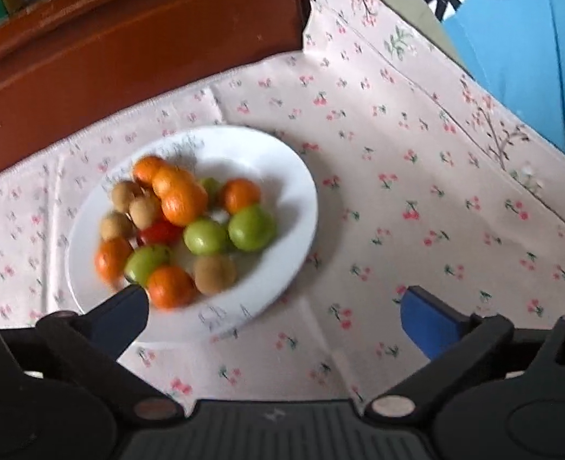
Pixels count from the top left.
The distance of the surface at (x=163, y=117) from the surface at (x=197, y=35) is about 3.7 inches.
As the crow flies, the surface at (x=86, y=429) to the surface at (x=165, y=375) is 8.1 inches.
Of the surface at (x=165, y=375) and the surface at (x=56, y=142), the more remote from the camera is the surface at (x=56, y=142).
From where the picture was taken, the surface at (x=86, y=429) is about 2.0 inches away.
In the real scene, the surface at (x=56, y=142) and the surface at (x=244, y=252) are separated by 11.5 inches, point to point.
The surface at (x=415, y=323) has a depth from the camera of 4.7 inches.
The estimated depth of the surface at (x=163, y=117) from the camera is 15.8 inches.
